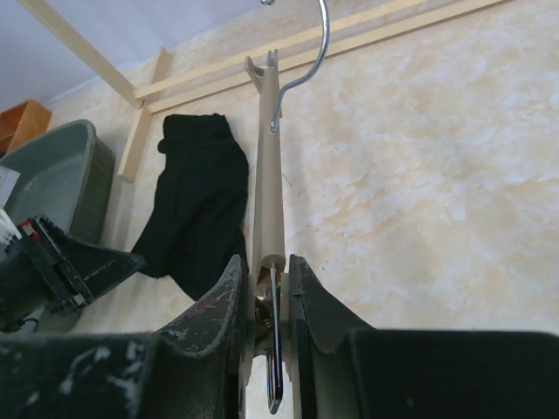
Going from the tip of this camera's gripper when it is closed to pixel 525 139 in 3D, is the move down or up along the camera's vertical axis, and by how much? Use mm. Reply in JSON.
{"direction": "up", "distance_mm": 86}

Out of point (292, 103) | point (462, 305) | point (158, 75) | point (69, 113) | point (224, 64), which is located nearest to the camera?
point (462, 305)

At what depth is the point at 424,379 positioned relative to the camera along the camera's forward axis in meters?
0.032

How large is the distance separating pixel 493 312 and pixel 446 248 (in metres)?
0.063

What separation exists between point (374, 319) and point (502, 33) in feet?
1.100

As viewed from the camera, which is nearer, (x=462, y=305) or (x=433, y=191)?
(x=462, y=305)

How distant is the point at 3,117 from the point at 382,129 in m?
0.780

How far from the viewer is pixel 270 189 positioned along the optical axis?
18.0 centimetres

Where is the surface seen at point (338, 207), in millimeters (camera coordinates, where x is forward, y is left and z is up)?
(391, -61, 2)

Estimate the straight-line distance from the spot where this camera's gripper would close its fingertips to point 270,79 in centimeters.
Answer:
17.1

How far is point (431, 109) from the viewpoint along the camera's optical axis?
39.7 centimetres

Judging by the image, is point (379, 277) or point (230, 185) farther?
point (230, 185)

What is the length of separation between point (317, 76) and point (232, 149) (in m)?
0.148

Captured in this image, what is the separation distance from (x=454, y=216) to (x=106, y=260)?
1.149 feet

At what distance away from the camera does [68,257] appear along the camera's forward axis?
369mm

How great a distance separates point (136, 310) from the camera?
0.447m

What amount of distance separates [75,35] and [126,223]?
259mm

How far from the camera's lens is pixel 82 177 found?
509 millimetres

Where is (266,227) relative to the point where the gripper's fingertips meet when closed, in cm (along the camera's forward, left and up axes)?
(1.3, 0.4, 1.4)

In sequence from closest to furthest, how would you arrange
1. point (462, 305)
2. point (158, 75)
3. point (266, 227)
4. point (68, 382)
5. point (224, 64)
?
point (68, 382) → point (266, 227) → point (462, 305) → point (224, 64) → point (158, 75)

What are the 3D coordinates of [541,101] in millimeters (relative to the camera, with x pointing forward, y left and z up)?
(348, -246, 101)

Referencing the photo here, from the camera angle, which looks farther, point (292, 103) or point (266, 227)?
point (292, 103)

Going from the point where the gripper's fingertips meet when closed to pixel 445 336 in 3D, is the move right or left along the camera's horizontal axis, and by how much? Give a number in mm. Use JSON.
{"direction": "right", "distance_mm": 17}

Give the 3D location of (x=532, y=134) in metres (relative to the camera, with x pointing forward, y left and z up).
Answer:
(0.337, -0.230, 0.068)

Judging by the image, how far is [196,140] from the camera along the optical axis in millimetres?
498

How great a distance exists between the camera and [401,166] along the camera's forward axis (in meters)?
0.381

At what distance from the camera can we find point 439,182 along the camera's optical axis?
355mm
